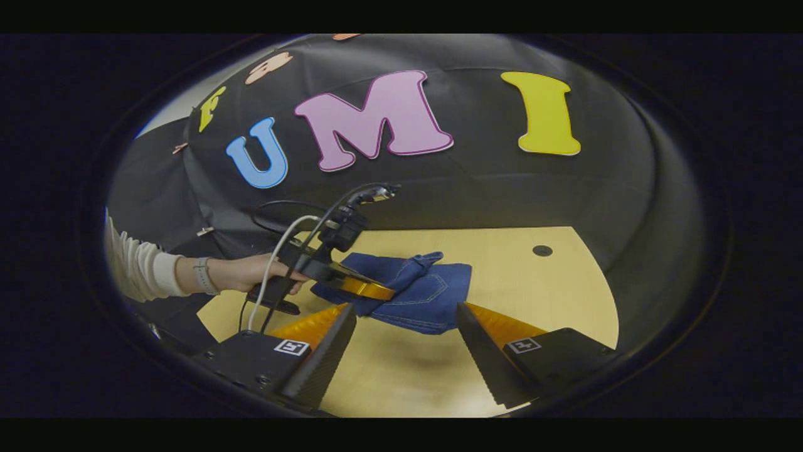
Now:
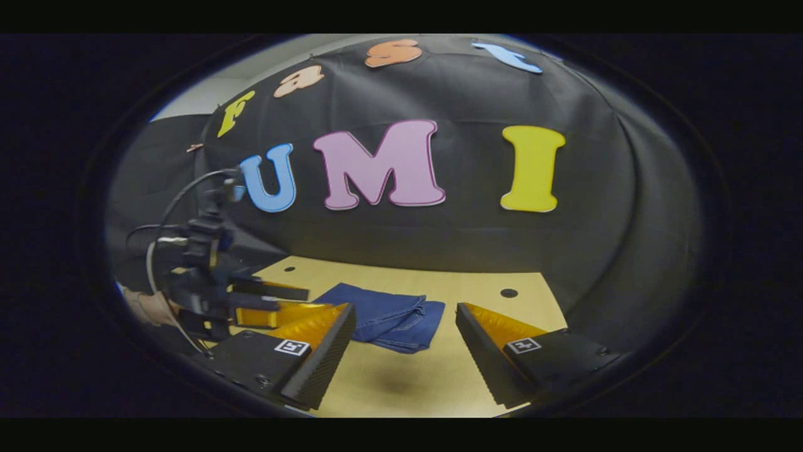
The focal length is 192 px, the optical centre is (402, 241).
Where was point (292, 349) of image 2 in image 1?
on the gripper
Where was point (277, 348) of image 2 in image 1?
on the gripper
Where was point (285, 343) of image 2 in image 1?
on the gripper
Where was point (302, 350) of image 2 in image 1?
on the gripper
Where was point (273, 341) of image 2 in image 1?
on the gripper
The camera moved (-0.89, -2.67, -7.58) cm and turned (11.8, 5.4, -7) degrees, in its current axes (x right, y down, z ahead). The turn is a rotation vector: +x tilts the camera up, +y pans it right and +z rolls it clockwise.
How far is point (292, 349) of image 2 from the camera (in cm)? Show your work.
In image 1: it moves with the camera, so can't triangulate
Depth ≈ 6.3 cm
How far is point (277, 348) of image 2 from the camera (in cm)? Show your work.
In image 1: it moves with the camera, so can't triangulate
Depth ≈ 6.0 cm
